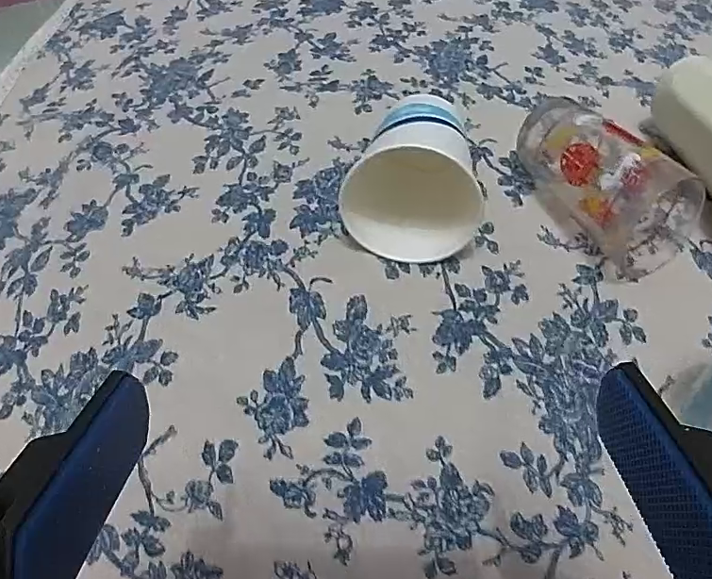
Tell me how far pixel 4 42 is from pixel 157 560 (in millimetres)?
601

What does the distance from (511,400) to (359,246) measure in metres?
0.12

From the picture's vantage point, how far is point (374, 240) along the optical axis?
303mm

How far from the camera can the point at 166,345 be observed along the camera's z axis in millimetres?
273

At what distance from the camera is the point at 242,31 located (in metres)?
0.50

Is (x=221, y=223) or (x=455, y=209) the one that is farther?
(x=221, y=223)

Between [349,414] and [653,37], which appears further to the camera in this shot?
[653,37]

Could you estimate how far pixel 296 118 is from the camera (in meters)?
0.40

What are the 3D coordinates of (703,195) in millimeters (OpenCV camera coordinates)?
(188, -46, 270)

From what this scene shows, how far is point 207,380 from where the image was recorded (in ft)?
0.85

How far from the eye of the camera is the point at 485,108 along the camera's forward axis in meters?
0.40

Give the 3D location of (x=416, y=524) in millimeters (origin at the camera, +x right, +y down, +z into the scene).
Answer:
(23, 93, 215)

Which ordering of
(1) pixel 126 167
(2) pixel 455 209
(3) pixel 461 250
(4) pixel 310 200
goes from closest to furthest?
(2) pixel 455 209 → (3) pixel 461 250 → (4) pixel 310 200 → (1) pixel 126 167

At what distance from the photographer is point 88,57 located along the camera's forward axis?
482 millimetres

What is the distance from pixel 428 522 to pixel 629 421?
13.4 centimetres

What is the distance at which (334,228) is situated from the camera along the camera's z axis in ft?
1.06

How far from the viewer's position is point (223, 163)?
36.7 centimetres

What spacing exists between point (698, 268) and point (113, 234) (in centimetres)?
34.6

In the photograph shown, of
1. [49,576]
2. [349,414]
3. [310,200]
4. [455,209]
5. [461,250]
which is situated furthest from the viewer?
[310,200]

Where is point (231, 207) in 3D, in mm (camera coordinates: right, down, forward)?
(-74, -47, 337)

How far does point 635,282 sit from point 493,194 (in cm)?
10.2

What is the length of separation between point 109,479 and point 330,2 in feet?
1.80

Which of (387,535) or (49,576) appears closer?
(49,576)
